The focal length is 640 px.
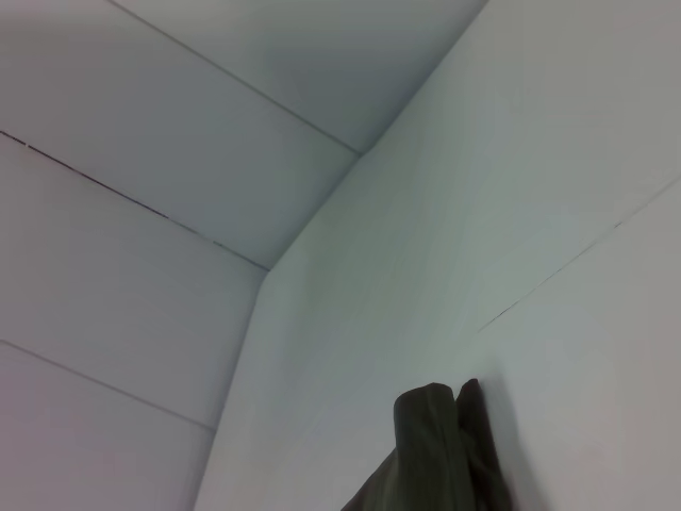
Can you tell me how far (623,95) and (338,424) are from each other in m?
0.40

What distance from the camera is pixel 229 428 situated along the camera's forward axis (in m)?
1.04

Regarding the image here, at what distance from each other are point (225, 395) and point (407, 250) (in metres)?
0.57

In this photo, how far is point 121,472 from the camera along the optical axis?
39.43 inches

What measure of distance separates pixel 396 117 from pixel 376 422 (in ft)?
2.02

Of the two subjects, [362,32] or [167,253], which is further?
[167,253]

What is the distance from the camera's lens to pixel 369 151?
110.1 centimetres

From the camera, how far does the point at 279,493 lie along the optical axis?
0.72 metres

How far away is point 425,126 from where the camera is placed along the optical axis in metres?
0.90

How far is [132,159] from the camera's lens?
118.7 centimetres

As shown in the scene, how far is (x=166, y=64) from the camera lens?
104.9cm

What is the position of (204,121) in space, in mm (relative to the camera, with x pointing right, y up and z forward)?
(-245, 234, 1115)

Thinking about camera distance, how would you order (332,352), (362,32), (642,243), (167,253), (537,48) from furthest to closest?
(167,253) → (362,32) → (332,352) → (537,48) → (642,243)

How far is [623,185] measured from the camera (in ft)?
1.46

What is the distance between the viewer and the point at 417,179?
2.675ft

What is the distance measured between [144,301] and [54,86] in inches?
15.61

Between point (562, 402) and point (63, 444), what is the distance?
2.734 feet

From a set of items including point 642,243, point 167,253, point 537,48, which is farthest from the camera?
point 167,253

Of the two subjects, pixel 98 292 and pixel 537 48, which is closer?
pixel 537 48

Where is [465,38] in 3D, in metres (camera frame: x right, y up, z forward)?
(0.170, 0.314, 0.930)

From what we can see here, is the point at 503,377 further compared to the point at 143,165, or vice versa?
the point at 143,165

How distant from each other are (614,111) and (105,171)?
97.0 cm

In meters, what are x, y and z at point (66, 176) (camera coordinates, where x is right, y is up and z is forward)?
(-0.526, 0.153, 1.221)
